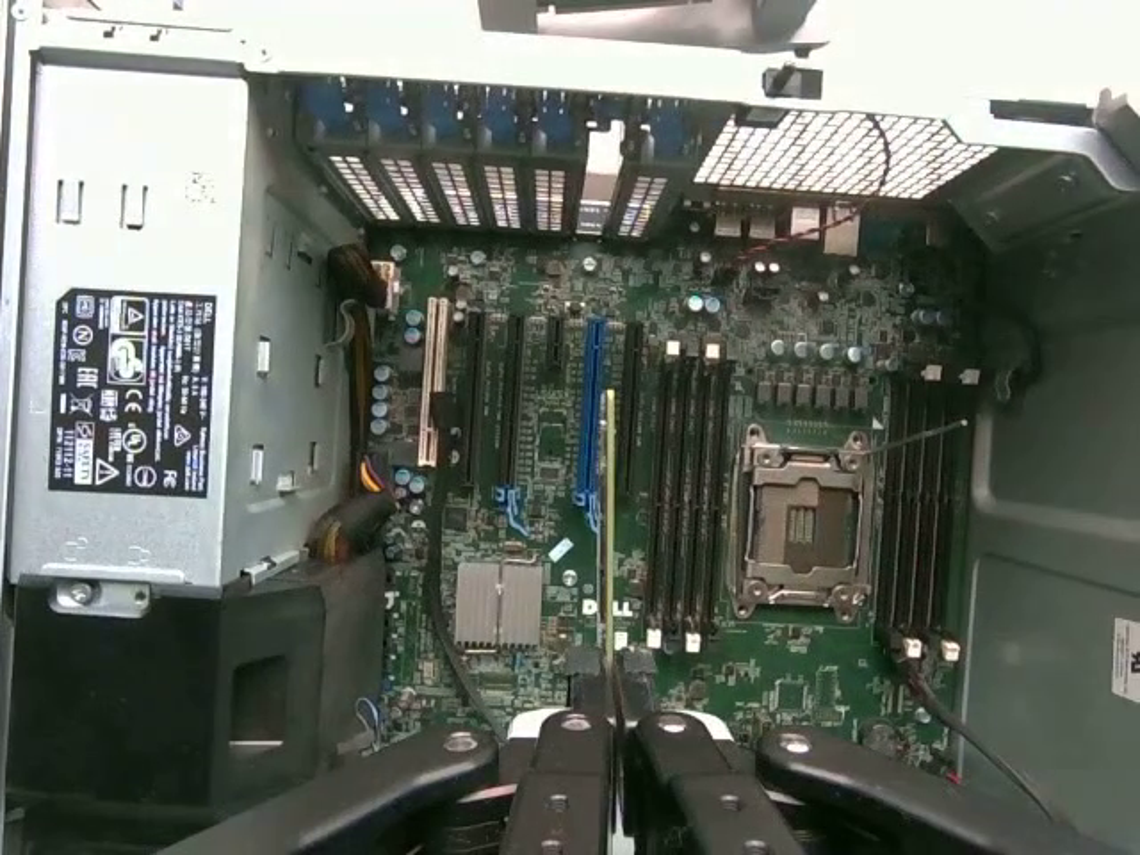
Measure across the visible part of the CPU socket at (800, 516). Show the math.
True size ≈ 8.4 cm
Edges: (796, 605), (804, 447)
Size in pixels = sqrt((804 - 796)^2 + (605 - 447)^2) = 158 px
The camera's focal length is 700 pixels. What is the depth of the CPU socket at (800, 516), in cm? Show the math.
Depth = focal length * true size / size in pixels = 700 * 8.4 / 158 = 37.2 cm
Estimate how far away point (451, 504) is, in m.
0.370
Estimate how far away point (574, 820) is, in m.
0.080
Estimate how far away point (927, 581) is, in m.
0.375
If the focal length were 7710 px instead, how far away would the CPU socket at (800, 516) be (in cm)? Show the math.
Depth = focal length * true size / size in pixels = 7710 * 8.4 / 158 = 409.9 cm
